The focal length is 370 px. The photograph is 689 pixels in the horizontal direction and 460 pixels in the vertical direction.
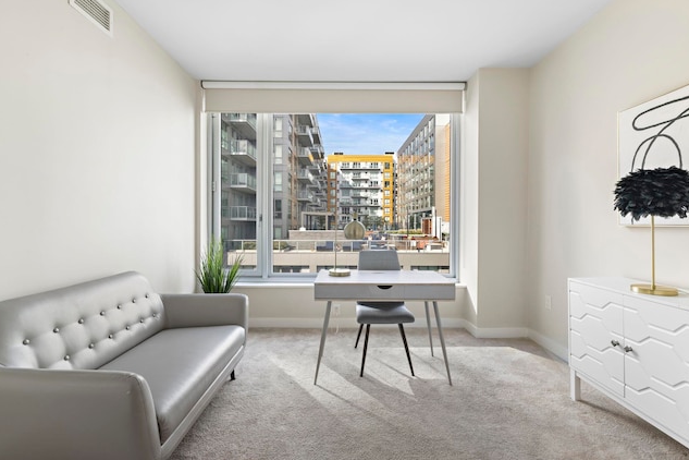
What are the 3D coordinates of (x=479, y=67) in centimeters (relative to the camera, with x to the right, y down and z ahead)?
(127, -153, 348)

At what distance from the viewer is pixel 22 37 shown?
1.78 meters

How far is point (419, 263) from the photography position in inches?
164

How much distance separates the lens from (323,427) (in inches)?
78.4

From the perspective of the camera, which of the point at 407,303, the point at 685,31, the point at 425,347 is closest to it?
the point at 685,31

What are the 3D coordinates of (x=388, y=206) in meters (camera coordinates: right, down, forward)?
(0.50, -0.27, 4.25)

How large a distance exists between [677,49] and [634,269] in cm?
126

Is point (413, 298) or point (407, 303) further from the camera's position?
point (407, 303)

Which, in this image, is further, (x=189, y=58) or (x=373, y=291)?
(x=189, y=58)

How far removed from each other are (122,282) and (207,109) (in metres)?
2.25

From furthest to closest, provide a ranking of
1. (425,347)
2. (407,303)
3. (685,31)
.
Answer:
1. (407,303)
2. (425,347)
3. (685,31)

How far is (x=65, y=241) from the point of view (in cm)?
205

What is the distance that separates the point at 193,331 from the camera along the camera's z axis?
2381mm

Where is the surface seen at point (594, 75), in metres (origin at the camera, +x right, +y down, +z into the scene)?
(1.80, -1.11, 2.66)

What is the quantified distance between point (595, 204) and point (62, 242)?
3.40 metres

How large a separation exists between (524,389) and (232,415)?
6.08 feet

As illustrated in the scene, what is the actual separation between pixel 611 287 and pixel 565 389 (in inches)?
33.7

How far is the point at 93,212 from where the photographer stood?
2260mm

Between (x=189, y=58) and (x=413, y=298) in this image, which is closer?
(x=413, y=298)

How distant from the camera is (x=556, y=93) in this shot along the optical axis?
3.11m

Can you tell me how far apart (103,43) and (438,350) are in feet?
10.9

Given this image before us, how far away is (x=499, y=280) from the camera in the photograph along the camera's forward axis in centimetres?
355

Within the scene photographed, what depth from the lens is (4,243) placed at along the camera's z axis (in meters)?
1.69
